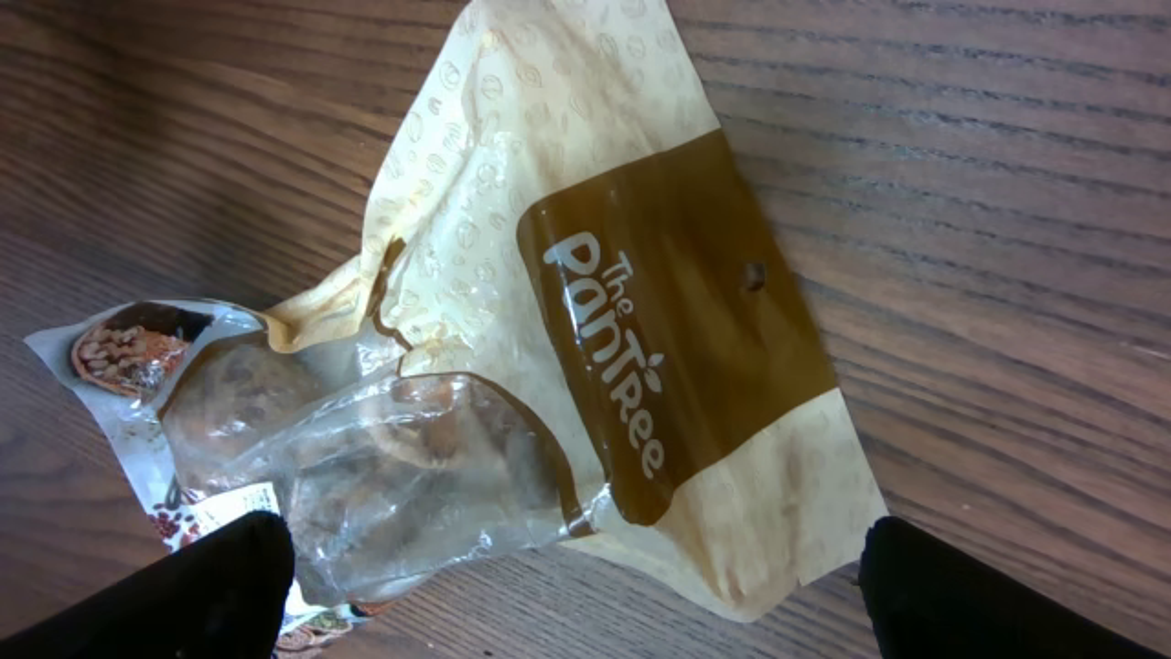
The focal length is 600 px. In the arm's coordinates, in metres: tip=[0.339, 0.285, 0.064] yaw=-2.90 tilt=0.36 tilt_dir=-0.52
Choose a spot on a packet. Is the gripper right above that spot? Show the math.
Packet: pixel (551, 372)
Going straight down, the gripper lands at: (615, 475)
Error right in the picture: about -0.015 m
Error up in the picture: about 0.020 m
Picture right, in the arm's axes = (cos(yaw), sin(yaw)) = (cos(-2.90), sin(-2.90)) = (-0.971, -0.239)
Picture up, in the arm's axes = (-sin(yaw), cos(yaw)) = (0.239, -0.971)
Move = error right * picture right + error up * picture up = -0.015 * (-0.971, -0.239) + 0.020 * (0.239, -0.971) = (0.019, -0.016) m
Target = tip + move = (0.339, 0.285) + (0.019, -0.016) = (0.358, 0.269) m
Length of the move = sqrt(0.019^2 + (-0.016)^2) = 0.025 m
Lined up (within 0.02 m)? 0.025 >= 0.02, so no
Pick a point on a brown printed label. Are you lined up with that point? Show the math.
Brown printed label: pixel (672, 308)
Going straight down, the gripper lands at: (615, 475)
Error right in the picture: about 0.008 m
Error up in the picture: about 0.033 m
Picture right, in the arm's axes = (cos(yaw), sin(yaw)) = (cos(-2.90), sin(-2.90)) = (-0.971, -0.239)
Picture up, in the arm's axes = (-sin(yaw), cos(yaw)) = (0.239, -0.971)
Move = error right * picture right + error up * picture up = 0.008 * (-0.971, -0.239) + 0.033 * (0.239, -0.971) = (0.000, -0.034) m
Target = tip + move = (0.339, 0.285) + (0.000, -0.034) = (0.339, 0.251) m
Length of the move = sqrt(0.000^2 + (-0.034)^2) = 0.034 m
Lined up (within 0.02 m)? 0.034 >= 0.02, so no
